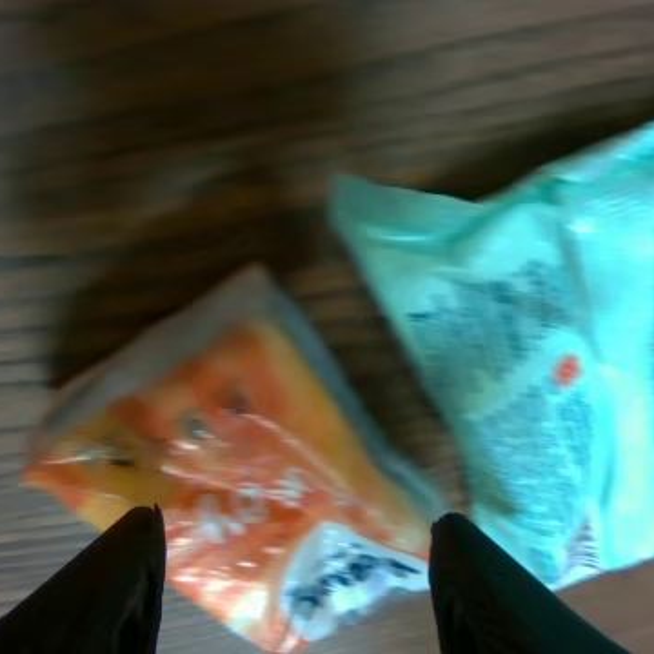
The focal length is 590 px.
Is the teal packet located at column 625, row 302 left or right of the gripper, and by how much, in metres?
0.053 m right
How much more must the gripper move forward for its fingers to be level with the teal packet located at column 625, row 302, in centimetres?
1.8 cm
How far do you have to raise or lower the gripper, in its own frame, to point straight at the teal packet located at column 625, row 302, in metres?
0.035 m up
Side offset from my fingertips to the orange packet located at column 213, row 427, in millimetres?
15 mm left
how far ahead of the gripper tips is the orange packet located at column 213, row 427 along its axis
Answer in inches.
0.5 in
